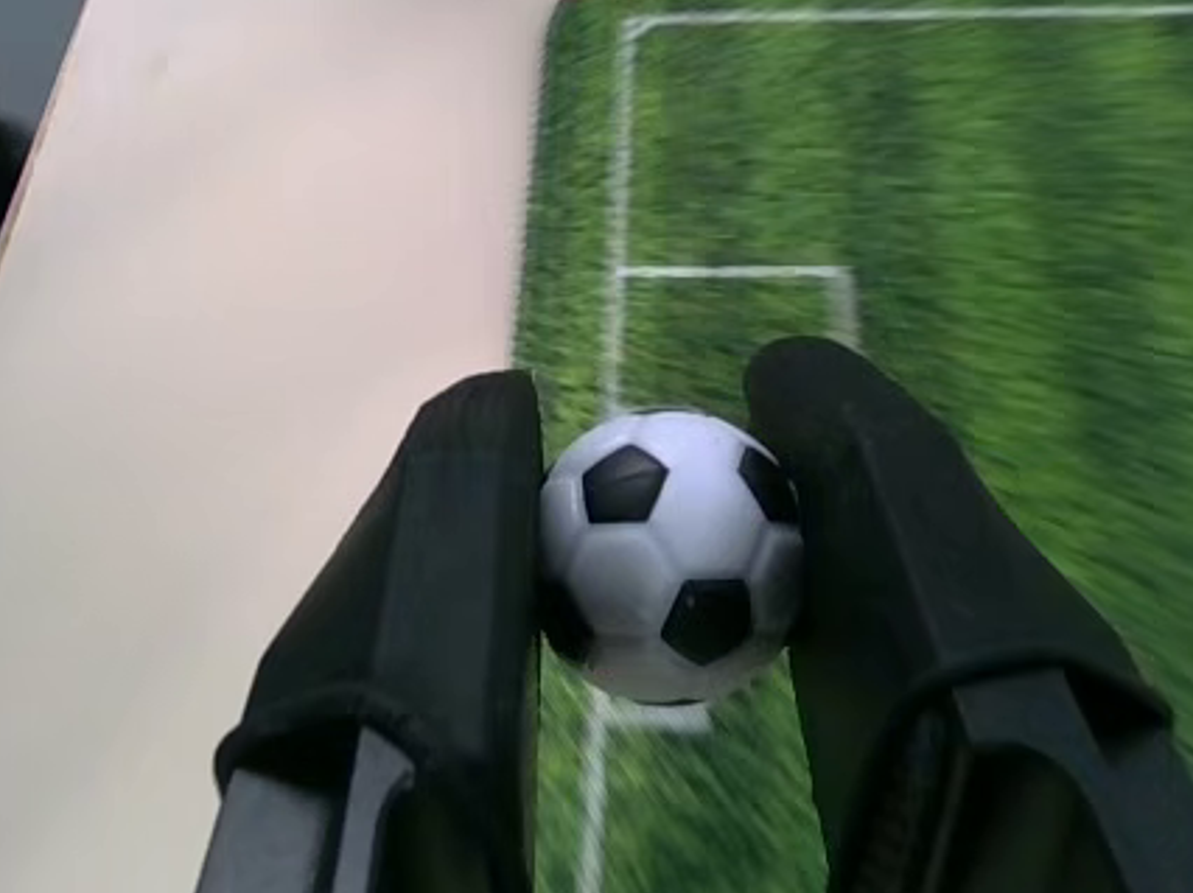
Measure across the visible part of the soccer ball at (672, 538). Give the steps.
Real size ~ 2.2 cm
Endpoints: (672, 410), (672, 706)
Apparent size = 706 - 410 = 296 px
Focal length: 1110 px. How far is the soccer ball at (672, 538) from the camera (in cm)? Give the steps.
Depth = focal length * real size / apparent size = 1110 * 2.2 / 296 = 8.2 cm
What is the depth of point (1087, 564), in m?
0.13
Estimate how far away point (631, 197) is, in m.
0.17
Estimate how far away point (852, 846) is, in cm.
6.9
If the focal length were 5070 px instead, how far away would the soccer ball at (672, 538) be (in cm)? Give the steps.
Depth = focal length * real size / apparent size = 5070 * 2.2 / 296 = 37.7 cm
